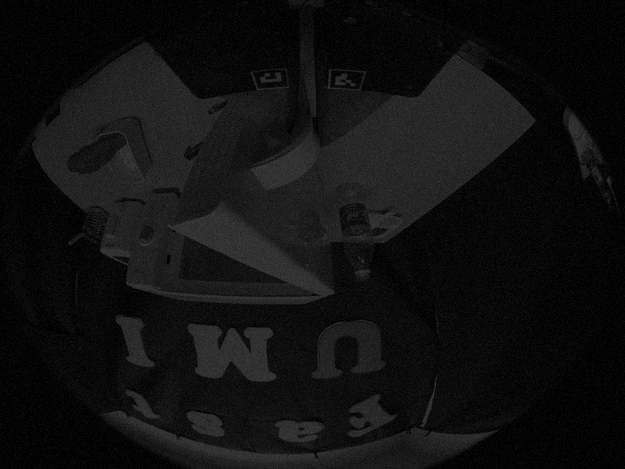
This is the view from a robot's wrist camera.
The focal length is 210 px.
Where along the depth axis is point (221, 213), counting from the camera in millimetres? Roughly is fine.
83
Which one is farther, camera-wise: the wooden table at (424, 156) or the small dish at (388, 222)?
small dish
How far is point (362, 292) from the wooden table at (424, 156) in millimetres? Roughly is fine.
605
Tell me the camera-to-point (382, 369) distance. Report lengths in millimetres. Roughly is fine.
657
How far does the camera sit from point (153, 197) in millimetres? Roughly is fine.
355
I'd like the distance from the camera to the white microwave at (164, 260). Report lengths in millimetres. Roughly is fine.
323
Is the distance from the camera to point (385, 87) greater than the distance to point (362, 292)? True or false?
false
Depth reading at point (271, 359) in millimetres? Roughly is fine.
647
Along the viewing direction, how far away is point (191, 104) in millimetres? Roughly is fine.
195
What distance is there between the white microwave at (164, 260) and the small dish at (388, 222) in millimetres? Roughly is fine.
568
